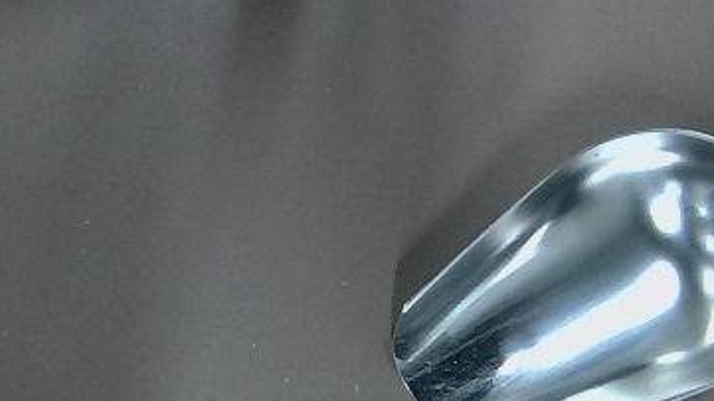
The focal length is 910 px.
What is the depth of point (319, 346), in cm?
36.4
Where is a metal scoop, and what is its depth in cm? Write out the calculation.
Pixel: (608, 289)
Opposite edges: (595, 144), (690, 396)
Span in the image = sqrt((690 - 595)^2 + (396 - 144)^2) = 269 px
Real span: about 10.4 cm
Depth = focal length * real span / span in the image = 910 * 10.4 / 269 = 35.2 cm
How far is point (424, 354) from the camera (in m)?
0.36
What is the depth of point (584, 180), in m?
0.34
